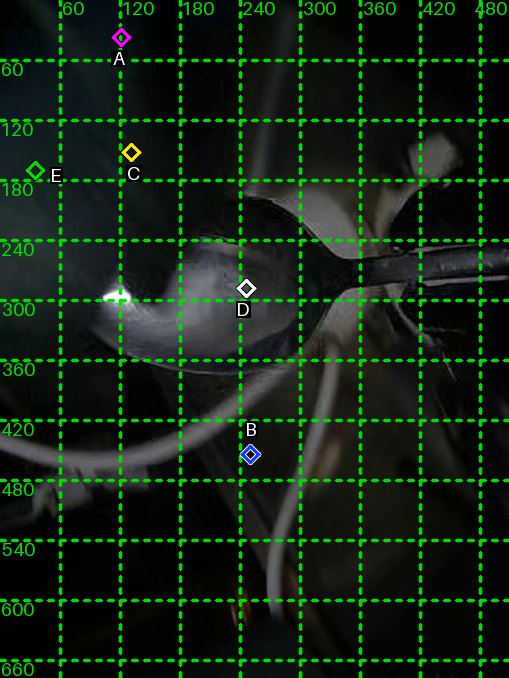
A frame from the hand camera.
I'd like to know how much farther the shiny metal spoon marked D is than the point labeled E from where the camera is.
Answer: 3.1 centimeters
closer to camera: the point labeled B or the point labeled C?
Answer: The point labeled C
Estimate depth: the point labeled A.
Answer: 9.1 centimeters
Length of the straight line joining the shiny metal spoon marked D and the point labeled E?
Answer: 4.7 centimeters
